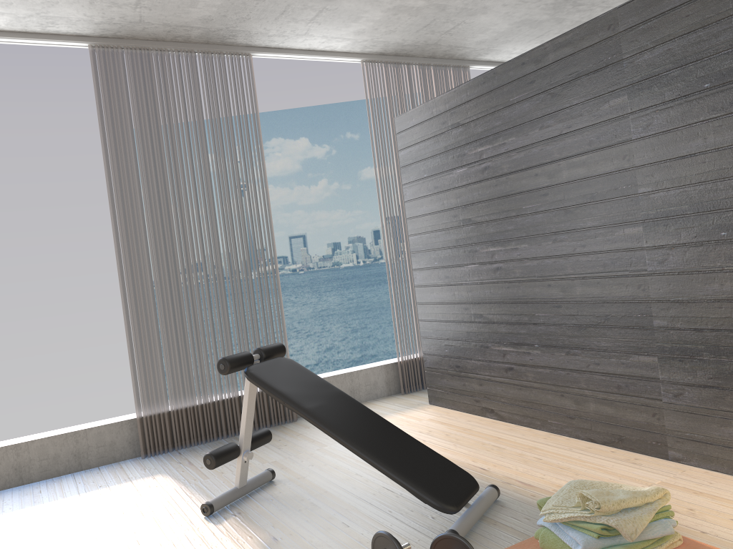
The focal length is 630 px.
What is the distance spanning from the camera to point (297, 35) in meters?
4.50

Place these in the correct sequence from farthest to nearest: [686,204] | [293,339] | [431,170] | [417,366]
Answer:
[293,339]
[417,366]
[431,170]
[686,204]

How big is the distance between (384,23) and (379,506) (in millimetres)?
3256

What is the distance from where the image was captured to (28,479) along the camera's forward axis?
391cm

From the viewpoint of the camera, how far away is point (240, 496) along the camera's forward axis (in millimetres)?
3167

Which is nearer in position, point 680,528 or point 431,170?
point 680,528

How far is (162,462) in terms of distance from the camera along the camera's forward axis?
4037 millimetres

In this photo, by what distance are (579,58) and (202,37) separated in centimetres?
253

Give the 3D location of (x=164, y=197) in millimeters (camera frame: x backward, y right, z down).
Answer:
(-4308, -1372, -522)

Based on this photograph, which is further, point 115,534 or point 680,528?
point 115,534

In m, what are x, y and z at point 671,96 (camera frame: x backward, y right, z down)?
(-2.77, 1.33, -0.78)

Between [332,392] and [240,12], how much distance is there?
2512mm

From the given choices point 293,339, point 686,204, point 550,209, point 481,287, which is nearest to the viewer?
point 686,204

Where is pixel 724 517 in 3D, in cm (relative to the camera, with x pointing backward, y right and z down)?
(-235, 132, 90)

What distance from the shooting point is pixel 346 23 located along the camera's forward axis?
4401mm

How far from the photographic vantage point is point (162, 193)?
4314 millimetres

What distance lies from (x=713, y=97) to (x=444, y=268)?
2.08 meters

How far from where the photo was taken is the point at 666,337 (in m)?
2.92

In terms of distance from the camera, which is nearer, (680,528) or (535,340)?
(680,528)

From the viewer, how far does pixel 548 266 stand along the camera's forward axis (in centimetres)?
351

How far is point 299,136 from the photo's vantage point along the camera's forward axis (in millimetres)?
33841

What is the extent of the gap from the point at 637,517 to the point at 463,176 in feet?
8.06

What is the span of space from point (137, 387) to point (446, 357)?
2.10 metres
